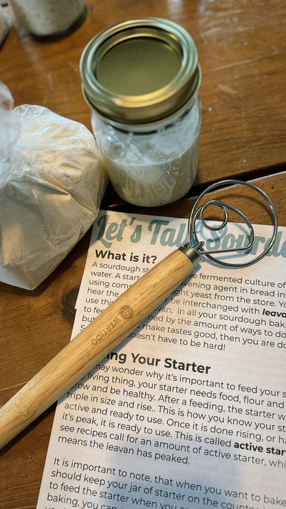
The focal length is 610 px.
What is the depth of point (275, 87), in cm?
60.1
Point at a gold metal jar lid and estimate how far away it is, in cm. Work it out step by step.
Location: (139, 70)
Opposite edges: (83, 84), (197, 58)
Size in pixels = sqrt((197 - 83)^2 + (84 - 58)^2) = 117 px
Real size ≈ 8.9 cm
Depth = focal length * real size / size in pixels = 610 * 8.9 / 117 = 46.4 cm
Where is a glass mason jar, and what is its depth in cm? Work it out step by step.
Location: (145, 107)
Opposite edges: (134, 19), (156, 205)
Size in pixels = sqrt((156 - 134)^2 + (205 - 19)^2) = 187 px
Real size ≈ 14.5 cm
Depth = focal length * real size / size in pixels = 610 * 14.5 / 187 = 47.3 cm
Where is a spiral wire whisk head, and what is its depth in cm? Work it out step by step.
Location: (223, 223)
Opposite edges: (188, 219), (276, 230)
Size in pixels = sqrt((276 - 188)^2 + (230 - 219)^2) = 89 px
Real size ≈ 8.1 cm
Depth = focal length * real size / size in pixels = 610 * 8.1 / 89 = 55.5 cm
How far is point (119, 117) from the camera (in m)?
0.45
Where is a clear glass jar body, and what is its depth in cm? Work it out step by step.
Location: (150, 156)
Opposite edges: (106, 166), (197, 146)
Size in pixels = sqrt((197 - 106)^2 + (166 - 146)^2) = 93 px
Real size ≈ 7.7 cm
Depth = focal length * real size / size in pixels = 610 * 7.7 / 93 = 50.5 cm
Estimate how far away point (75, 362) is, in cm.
50.0
